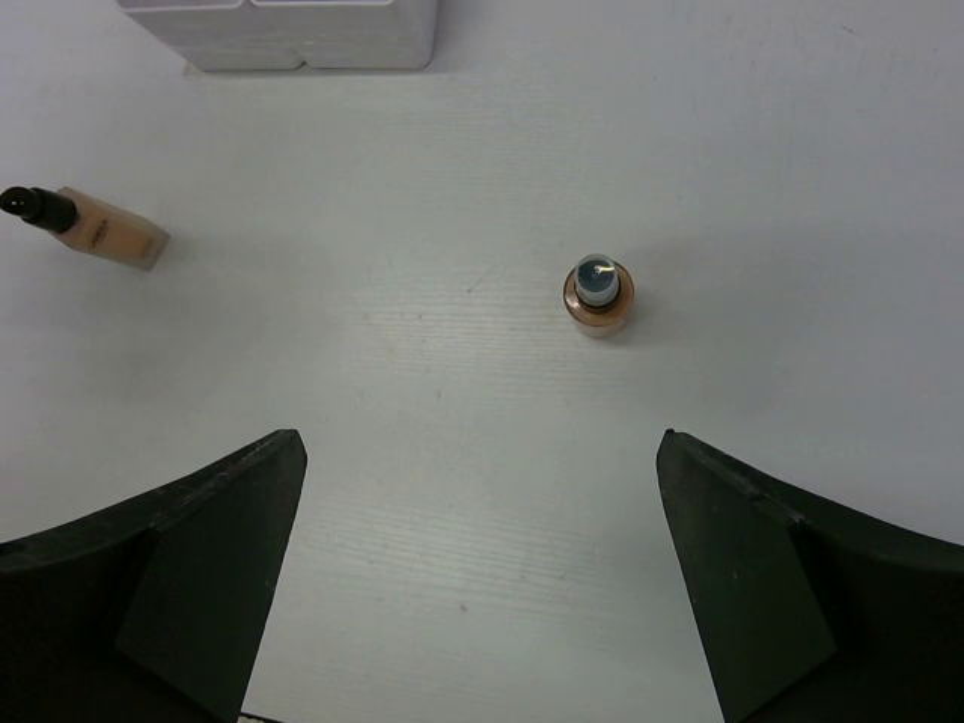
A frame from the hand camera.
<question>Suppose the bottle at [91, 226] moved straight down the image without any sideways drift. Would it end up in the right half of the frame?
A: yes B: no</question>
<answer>B</answer>
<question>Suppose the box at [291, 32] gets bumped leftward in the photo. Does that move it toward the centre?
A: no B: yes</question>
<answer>A</answer>
